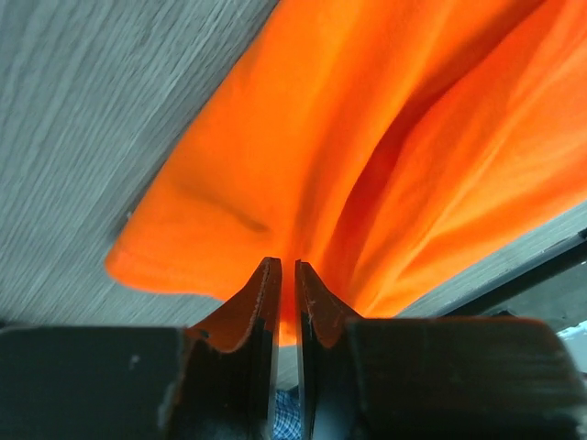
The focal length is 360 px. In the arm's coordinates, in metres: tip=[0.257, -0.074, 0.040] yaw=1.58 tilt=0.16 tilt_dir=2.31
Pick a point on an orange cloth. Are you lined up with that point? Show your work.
Orange cloth: at (383, 141)
Where the gripper would land: (281, 234)
Offset right in the image ≈ 0.041 m
Offset up in the image ≈ 0.044 m
Image right, in the arm's axes = (cos(yaw), sin(yaw)) = (cos(1.58), sin(1.58)) = (-0.009, 1.000)
Image up, in the arm's axes = (-sin(yaw), cos(yaw)) = (-1.000, -0.009)
Move = offset right × image right + offset up × image up = 0.041 × (-0.009, 1.000) + 0.044 × (-1.000, -0.009) = (-0.044, 0.041) m
Target = tip + move = (0.257, -0.074) + (-0.044, 0.041) = (0.213, -0.033) m
Distance to move = √((-0.044)² + 0.041²) = 0.060 m
Lined up (within 0.02 m)? 0.060 ≥ 0.02, so no
